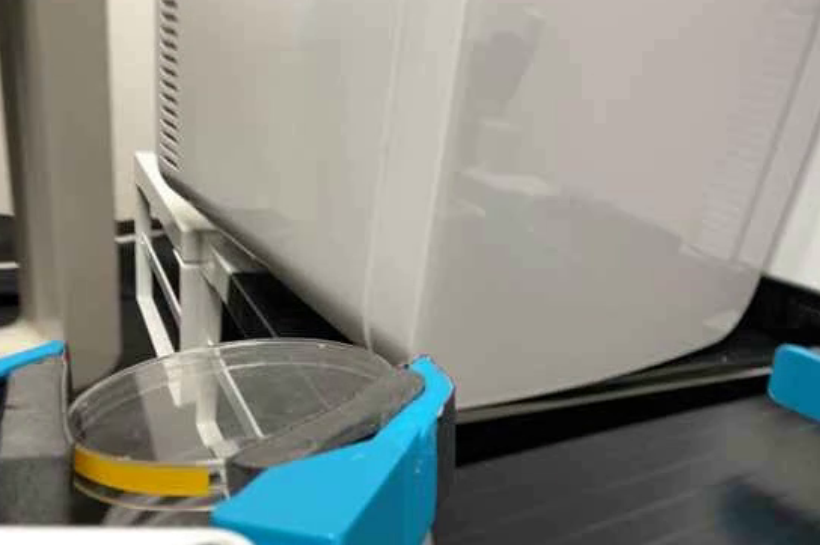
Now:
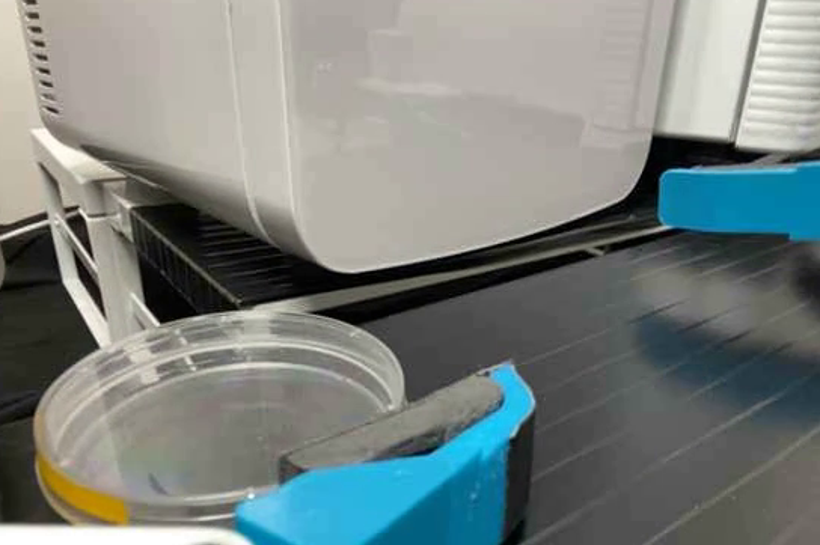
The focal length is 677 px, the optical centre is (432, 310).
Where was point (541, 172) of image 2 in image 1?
[648, 316]
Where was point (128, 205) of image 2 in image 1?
[226, 265]
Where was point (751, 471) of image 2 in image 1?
out of view
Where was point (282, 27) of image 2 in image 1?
[437, 181]
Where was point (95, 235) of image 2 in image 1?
[187, 281]
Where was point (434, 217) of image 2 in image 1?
[539, 357]
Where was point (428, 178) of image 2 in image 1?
[541, 320]
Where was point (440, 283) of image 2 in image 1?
[528, 413]
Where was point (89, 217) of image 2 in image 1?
[184, 263]
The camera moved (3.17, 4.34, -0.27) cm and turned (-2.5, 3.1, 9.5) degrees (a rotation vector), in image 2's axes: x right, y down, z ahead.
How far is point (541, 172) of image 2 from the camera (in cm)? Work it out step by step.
Same point in image 1: (648, 316)
Lens distortion: small
With the camera's turn undone = (648, 316) rotated by (2.5, -3.1, -9.5) degrees = (604, 254)
Shift in y = 254 - 172 = 82 px
Pixels from centre = 254 - 310 = -56 px
Depth = (focal length × move down - pixels from centre × move ahead) / shift = (677 × 4.34 - (-56) × (-0.27)) / 82 = (2938.18 - 15.12) / 82 = 2923.06 / 82 = 35.6 cm
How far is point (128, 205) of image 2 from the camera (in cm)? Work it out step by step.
Same point in image 1: (226, 265)
Lens distortion: small
With the camera's turn undone = (226, 265) rotated by (2.5, -3.1, -9.5) degrees = (178, 273)
Shift in y = 273 - 205 = 68 px
Pixels from centre = 273 - 310 = -37 px
Depth = (focal length × move down - pixels from centre × move ahead) / shift = (677 × 4.34 - (-37) × (-0.27)) / 68 = (2938.18 - 9.99) / 68 = 2928.19 / 68 = 43.1 cm
